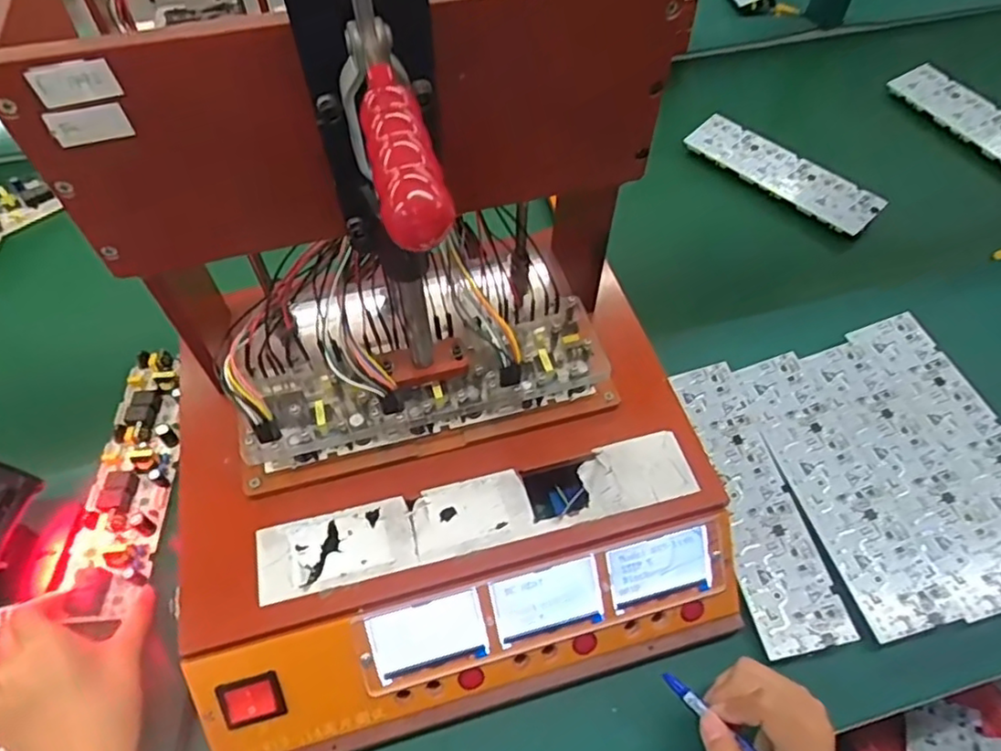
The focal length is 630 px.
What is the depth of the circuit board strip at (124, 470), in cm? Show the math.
Endpoints: (177, 359), (75, 623)
Actual size ~ 23.6 cm
Apparent size = sqrt((177 - 75)**2 + (623 - 359)**2) = 283 px
Distance = focal length * actual size / apparent size = 630 * 23.6 / 283 = 52.5 cm
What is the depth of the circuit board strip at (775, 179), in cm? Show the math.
Endpoints: (693, 130), (871, 221)
Actual size ~ 23.7 cm
Apparent size = sqrt((871 - 693)**2 + (221 - 130)**2) = 200 px
Distance = focal length * actual size / apparent size = 630 * 23.7 / 200 = 74.7 cm
